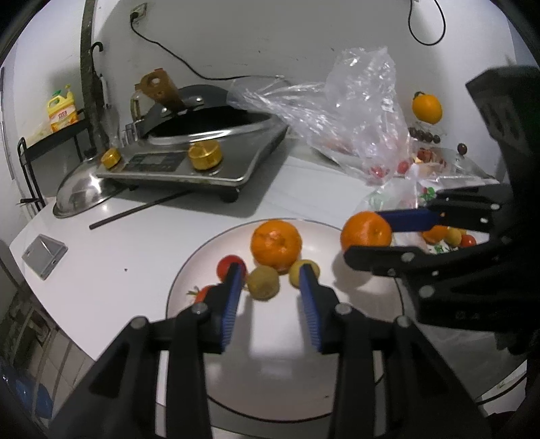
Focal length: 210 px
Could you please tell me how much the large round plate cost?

Can't tell from the photo.

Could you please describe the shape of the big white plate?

The plate is round.

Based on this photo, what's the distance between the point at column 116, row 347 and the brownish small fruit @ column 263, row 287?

4.5 inches

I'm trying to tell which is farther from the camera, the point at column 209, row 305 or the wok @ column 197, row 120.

The wok @ column 197, row 120

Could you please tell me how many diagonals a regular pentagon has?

Five diagonals.

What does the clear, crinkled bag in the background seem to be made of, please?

Thin clear plastic.

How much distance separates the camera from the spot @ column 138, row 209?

11.5 inches

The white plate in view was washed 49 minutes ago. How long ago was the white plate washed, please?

The white plate was washed 49 minutes ago.

